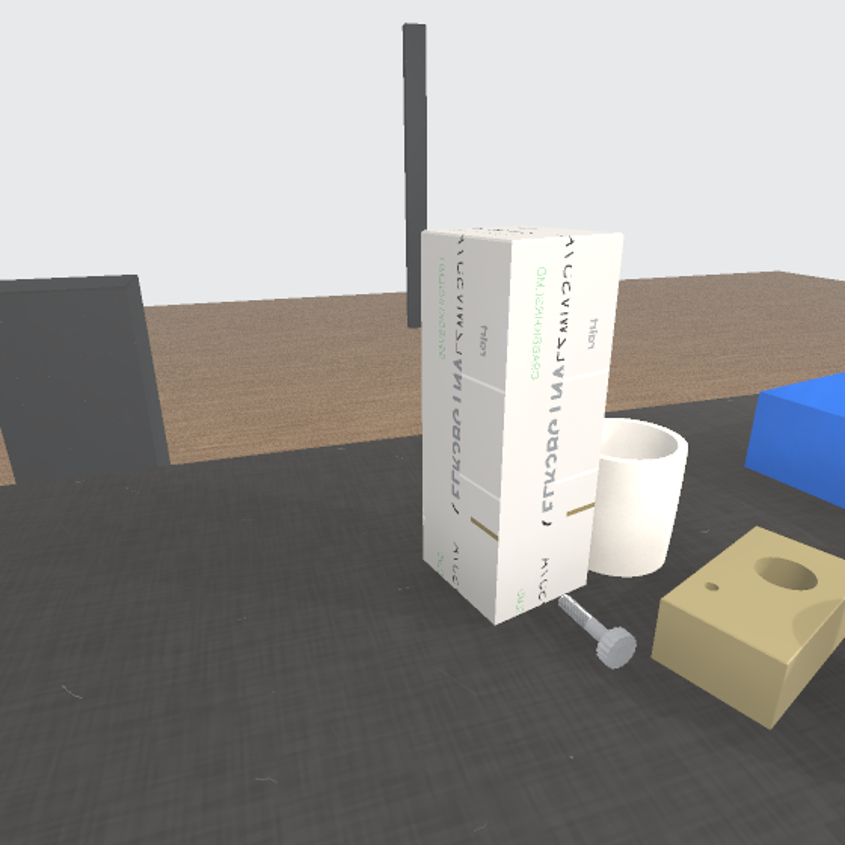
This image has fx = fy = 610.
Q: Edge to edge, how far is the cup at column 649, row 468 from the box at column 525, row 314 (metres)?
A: 0.007
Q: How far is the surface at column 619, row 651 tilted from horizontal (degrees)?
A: 89
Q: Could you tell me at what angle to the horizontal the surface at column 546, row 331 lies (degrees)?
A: 90
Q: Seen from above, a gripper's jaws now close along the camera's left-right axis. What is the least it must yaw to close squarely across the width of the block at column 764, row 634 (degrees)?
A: 50
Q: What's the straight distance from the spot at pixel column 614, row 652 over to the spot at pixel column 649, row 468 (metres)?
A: 0.077
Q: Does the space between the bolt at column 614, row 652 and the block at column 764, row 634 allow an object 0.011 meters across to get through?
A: No.
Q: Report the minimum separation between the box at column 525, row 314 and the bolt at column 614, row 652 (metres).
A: 0.008
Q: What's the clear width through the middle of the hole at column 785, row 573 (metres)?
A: 0.021
